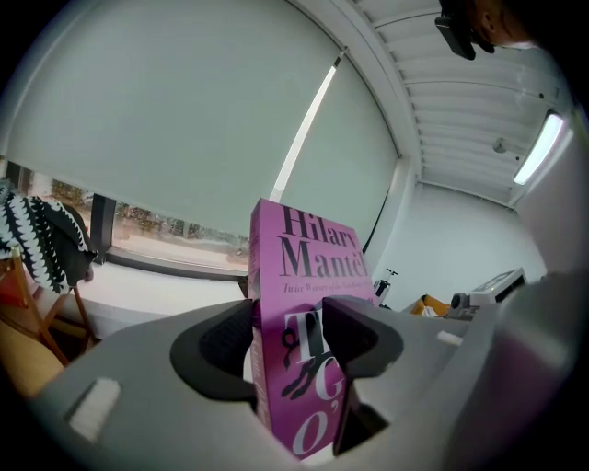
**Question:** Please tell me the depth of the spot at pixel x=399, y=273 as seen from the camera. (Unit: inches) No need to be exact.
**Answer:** Maybe 88 inches.

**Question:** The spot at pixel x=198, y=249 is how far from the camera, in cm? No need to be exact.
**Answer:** Roughly 78 centimeters from the viewpoint.

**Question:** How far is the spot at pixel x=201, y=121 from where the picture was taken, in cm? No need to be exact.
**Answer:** Estimated at 43 centimeters.

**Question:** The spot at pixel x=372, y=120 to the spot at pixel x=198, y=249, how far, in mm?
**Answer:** I get 1967 millimeters.

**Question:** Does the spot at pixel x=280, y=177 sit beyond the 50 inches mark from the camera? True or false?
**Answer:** false

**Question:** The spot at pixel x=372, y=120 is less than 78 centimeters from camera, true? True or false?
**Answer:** false

